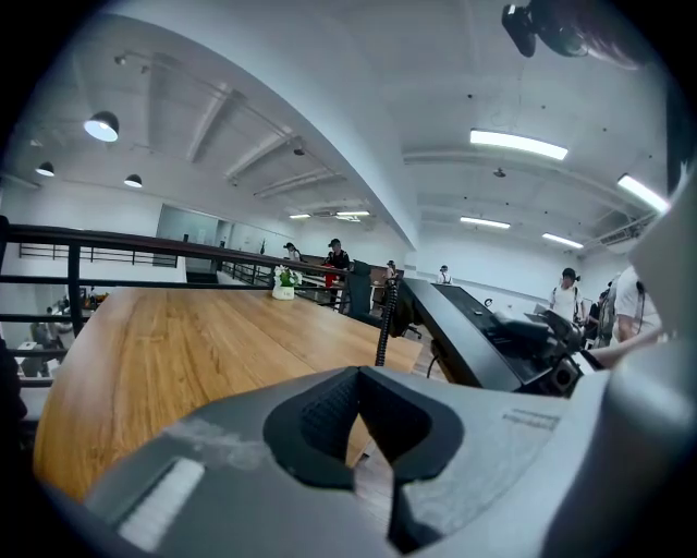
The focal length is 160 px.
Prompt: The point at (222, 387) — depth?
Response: 0.2 metres

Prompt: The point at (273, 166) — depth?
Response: 3.7 metres

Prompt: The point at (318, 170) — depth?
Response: 3.8 metres

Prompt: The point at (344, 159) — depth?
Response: 1.5 metres

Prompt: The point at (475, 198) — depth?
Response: 3.3 metres

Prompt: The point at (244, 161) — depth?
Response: 3.4 metres

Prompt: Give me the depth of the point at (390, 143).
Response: 2.2 metres

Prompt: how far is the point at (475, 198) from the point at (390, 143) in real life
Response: 2.8 metres

